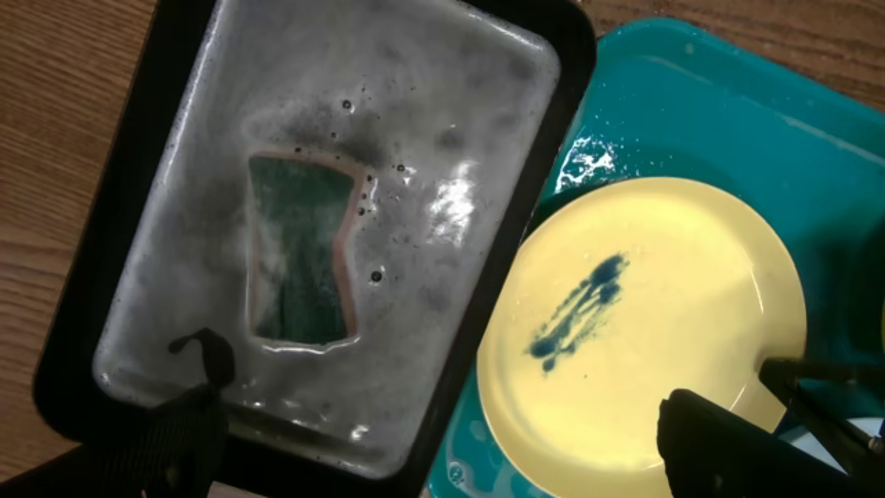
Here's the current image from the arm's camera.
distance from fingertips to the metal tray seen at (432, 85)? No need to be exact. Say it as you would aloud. Nineteen centimetres
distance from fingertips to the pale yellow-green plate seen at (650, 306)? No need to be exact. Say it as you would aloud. Twenty-one centimetres
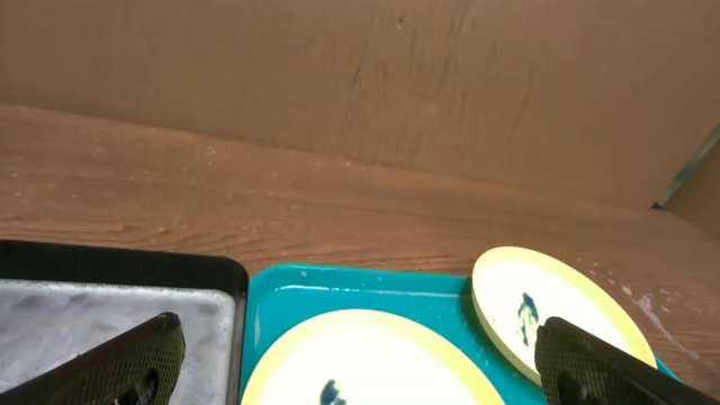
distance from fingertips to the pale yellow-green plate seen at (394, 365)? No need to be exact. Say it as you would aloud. Twenty-two centimetres
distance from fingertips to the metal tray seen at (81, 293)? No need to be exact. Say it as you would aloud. Twenty-eight centimetres
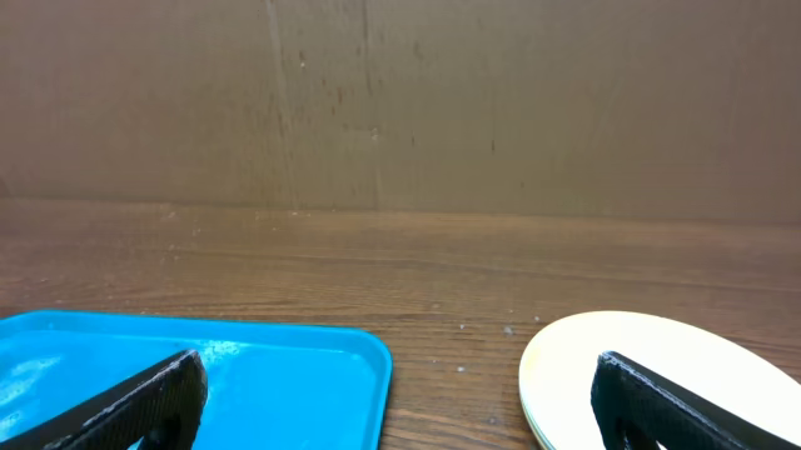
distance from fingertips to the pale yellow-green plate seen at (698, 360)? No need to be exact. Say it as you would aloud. Thirty-three centimetres
